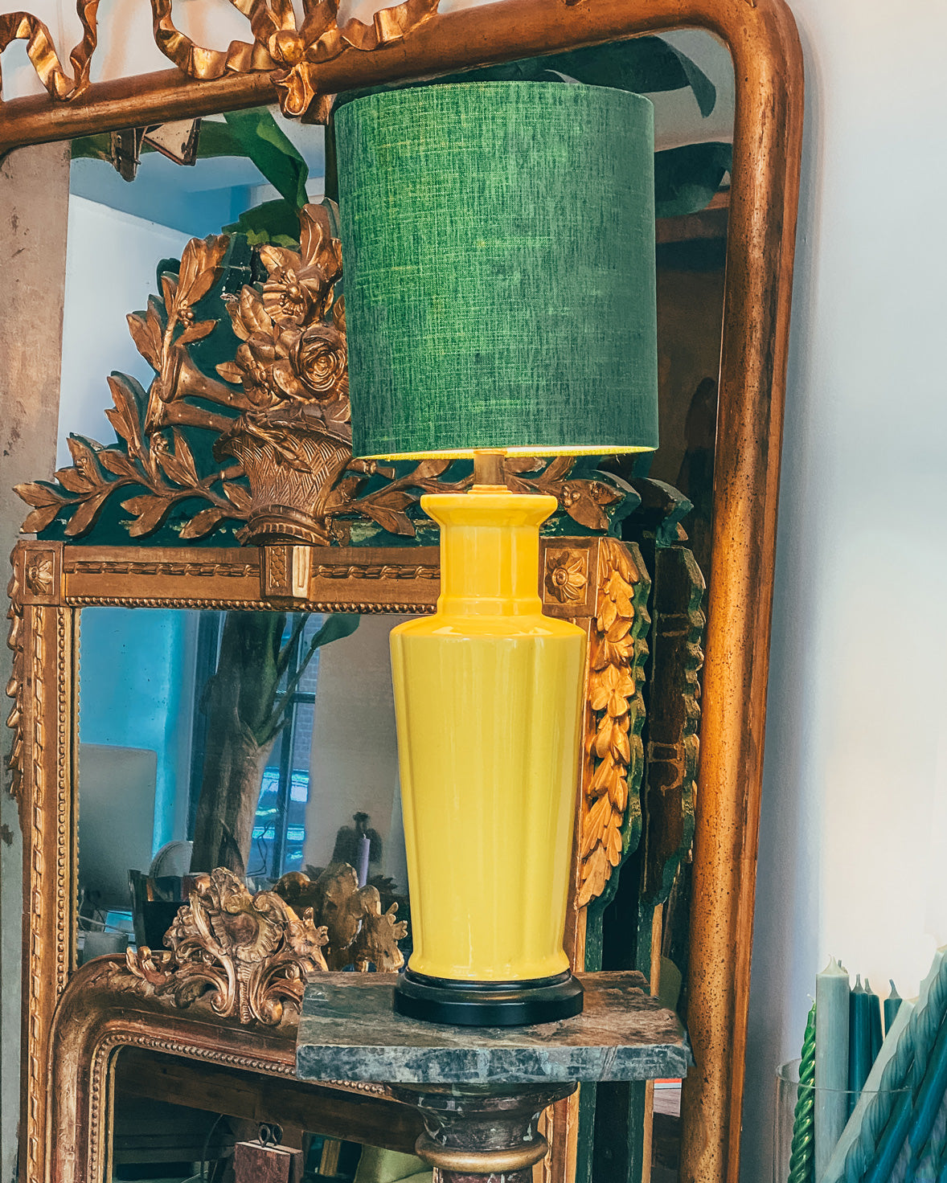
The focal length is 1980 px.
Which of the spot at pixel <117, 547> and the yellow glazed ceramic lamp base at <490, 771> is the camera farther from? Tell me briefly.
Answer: I think the spot at pixel <117, 547>.
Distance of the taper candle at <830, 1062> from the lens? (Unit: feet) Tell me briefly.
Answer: Roughly 5.1 feet.
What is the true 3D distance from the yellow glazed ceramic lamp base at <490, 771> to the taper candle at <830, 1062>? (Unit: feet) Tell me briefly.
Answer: Somewhere around 1.2 feet.
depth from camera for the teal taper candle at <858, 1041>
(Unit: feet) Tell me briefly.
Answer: Depth: 5.1 feet.
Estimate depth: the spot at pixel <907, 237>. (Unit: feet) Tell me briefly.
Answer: That's 5.4 feet.
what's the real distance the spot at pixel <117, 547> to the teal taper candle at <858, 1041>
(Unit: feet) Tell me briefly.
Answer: It comes to 2.8 feet.
